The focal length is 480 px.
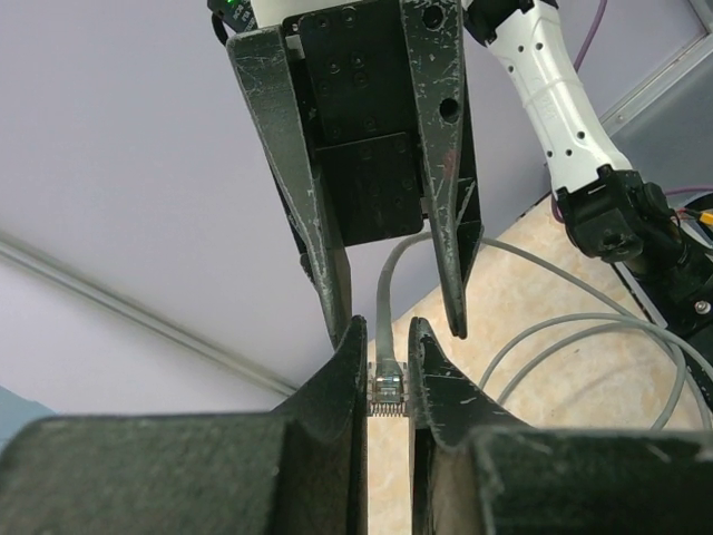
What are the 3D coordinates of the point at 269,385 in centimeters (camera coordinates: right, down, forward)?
(-19.1, 26.1, 108.4)

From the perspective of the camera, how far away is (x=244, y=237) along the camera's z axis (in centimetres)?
87.6

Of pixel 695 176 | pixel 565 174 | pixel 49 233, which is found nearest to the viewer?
pixel 565 174

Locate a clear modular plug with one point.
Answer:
[386, 388]

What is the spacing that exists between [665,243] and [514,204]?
0.392m

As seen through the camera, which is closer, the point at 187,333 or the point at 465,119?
the point at 465,119

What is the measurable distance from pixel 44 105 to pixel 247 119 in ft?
0.976

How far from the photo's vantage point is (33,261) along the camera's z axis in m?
0.898

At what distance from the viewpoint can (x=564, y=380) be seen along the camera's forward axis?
53.7cm

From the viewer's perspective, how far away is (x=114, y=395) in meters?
0.860

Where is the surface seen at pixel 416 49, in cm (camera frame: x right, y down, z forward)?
(2.2, -7.8, 17.1)

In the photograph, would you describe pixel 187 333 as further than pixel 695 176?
Yes

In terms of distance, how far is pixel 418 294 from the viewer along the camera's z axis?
2.935 ft

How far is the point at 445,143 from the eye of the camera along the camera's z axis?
17.1 cm

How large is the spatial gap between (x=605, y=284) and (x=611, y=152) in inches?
7.56

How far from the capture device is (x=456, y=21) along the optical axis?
16.8cm

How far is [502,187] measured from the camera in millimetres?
807

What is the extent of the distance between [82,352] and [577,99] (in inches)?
34.18
